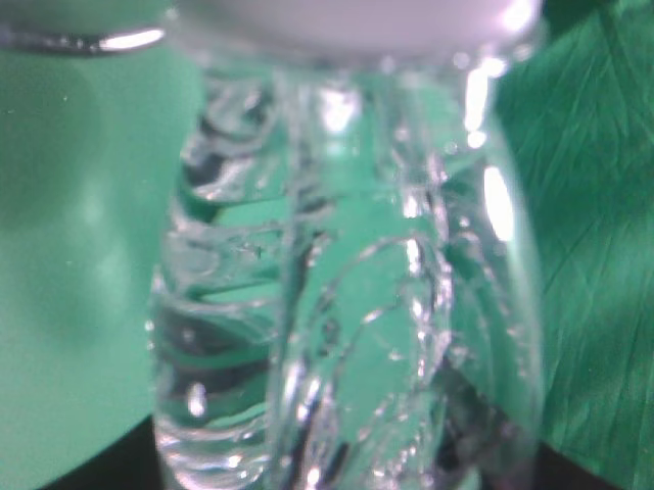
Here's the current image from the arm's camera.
The surface at (608, 438) sits 35.9 centimeters from the camera.
Between the surface at (106, 356) and the surface at (635, 394), the distance is 36.3 centimeters.
Of the pair the surface at (132, 119) and the surface at (635, 394), the one farther out is the surface at (635, 394).
Looking through the camera, the surface at (106, 356) is about 17.0 centimeters away.
In camera coordinates, the surface at (563, 125) has a depth of 46.5 centimeters.
Relative to the camera, the surface at (30, 131) sits at a depth of 13.4 centimeters.
The distance from the surface at (608, 438) to the surface at (132, 119) is 37.6 centimeters.
